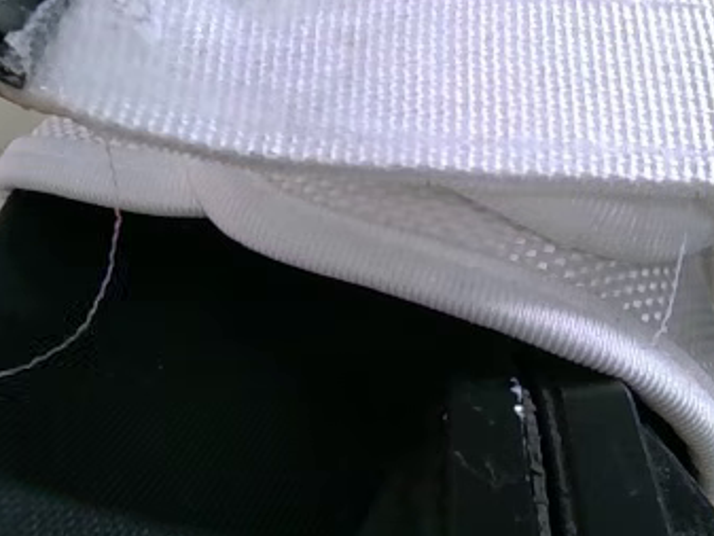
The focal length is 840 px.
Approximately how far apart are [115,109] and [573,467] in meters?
0.044

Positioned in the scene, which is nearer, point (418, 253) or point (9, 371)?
point (418, 253)

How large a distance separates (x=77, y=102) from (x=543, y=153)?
0.038 metres

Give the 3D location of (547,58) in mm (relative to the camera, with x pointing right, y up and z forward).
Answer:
(17, 19, 76)

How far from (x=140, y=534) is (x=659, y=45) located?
0.072 m

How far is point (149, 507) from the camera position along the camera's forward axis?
0.298 feet

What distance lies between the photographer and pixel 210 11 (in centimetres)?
7.3

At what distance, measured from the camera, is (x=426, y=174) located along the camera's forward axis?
73mm

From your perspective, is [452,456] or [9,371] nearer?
[452,456]

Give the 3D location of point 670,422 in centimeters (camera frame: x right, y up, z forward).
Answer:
(3.2, -1.6, 8.1)

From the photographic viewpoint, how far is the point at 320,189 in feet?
0.255

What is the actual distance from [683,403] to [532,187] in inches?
1.09

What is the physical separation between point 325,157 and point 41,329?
1.96 inches

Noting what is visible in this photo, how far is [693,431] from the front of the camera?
82mm

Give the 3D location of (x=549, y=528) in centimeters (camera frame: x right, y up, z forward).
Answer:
(1.4, -1.9, 6.0)

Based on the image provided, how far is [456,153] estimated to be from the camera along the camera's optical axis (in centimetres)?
7.2

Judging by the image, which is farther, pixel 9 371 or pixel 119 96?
pixel 9 371

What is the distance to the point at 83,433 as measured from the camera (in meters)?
0.096

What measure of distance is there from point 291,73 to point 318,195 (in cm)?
1.1

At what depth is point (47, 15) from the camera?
6.6 cm

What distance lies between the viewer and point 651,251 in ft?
0.275
